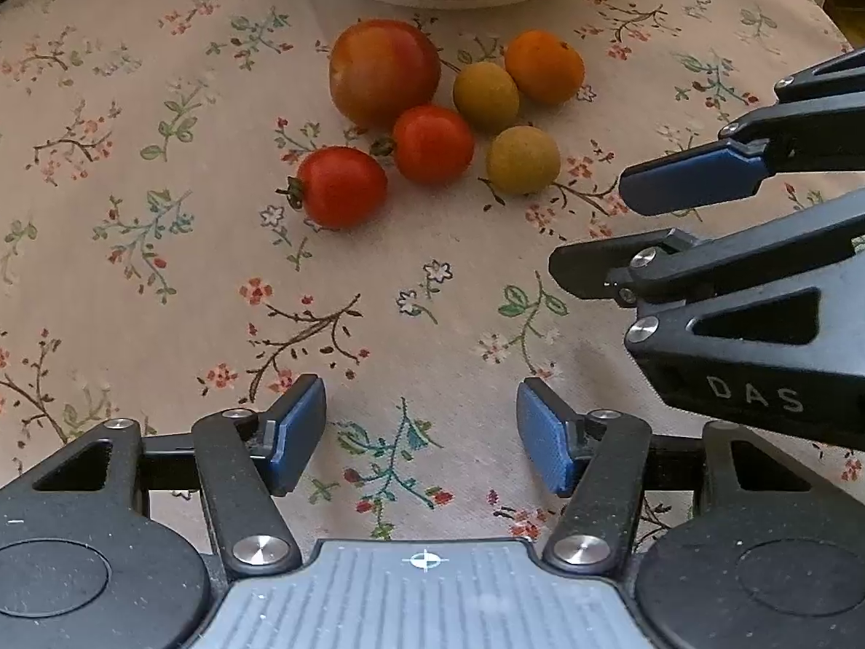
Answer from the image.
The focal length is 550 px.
Q1. Would the large tomato at (338, 187) make it through a 2 cm-wide passage?
A1. No.

Q2. What depth does the camera see the large red apple at (383, 65) at? Roughly is fine.
A2. Approximately 19 cm.

Q3. What distance is the large tomato at (338, 187) from the camera at? Roughly is fine.
A3. Approximately 18 cm.

